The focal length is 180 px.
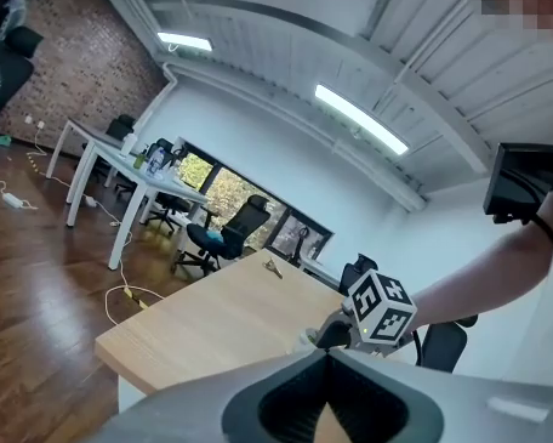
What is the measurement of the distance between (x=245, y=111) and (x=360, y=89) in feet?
6.773

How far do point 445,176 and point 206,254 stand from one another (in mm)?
3230

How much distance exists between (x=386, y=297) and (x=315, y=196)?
299.5 cm

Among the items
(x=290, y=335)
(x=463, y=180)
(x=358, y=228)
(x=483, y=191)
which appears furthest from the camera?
(x=358, y=228)

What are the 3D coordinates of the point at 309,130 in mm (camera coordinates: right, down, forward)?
(451, -1381, 2658)

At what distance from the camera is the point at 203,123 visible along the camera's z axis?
3295 millimetres

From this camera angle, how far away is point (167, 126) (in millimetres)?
3333

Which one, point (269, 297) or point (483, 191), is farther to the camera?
point (483, 191)

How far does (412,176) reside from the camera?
2.588m

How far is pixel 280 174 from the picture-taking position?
10.369 feet

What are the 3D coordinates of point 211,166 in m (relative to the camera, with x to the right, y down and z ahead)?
(-1.204, -1.012, 3.431)

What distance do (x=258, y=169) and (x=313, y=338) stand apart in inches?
122.95

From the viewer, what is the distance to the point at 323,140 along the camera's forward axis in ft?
8.646

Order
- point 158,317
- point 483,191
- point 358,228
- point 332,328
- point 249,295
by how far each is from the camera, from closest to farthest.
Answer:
point 158,317, point 332,328, point 249,295, point 483,191, point 358,228

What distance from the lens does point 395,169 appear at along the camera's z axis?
8.892 feet

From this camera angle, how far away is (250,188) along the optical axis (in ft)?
10.863

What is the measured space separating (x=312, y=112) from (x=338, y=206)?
5.269 ft

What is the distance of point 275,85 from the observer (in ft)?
9.243

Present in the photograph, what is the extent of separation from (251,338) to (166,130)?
417.9 cm

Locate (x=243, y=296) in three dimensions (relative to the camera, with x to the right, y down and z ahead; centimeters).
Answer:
(-9.1, 18.9, 45.0)

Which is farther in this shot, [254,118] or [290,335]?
[254,118]

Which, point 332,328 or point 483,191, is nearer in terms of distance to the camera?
point 332,328

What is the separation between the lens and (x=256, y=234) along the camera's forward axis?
327.9cm
